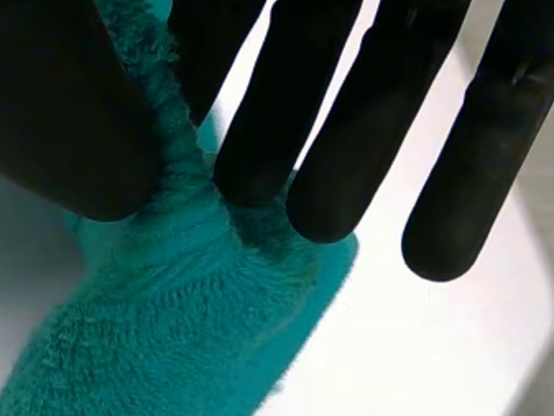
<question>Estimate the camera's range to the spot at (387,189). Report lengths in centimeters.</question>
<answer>55</answer>
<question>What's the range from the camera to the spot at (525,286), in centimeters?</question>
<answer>71</answer>
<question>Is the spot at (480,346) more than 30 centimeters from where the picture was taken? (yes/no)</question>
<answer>yes</answer>
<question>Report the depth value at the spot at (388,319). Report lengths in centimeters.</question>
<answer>50</answer>
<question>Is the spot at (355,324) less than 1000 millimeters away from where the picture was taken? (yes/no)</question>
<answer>yes</answer>
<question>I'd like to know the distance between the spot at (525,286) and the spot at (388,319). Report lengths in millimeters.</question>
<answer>273</answer>
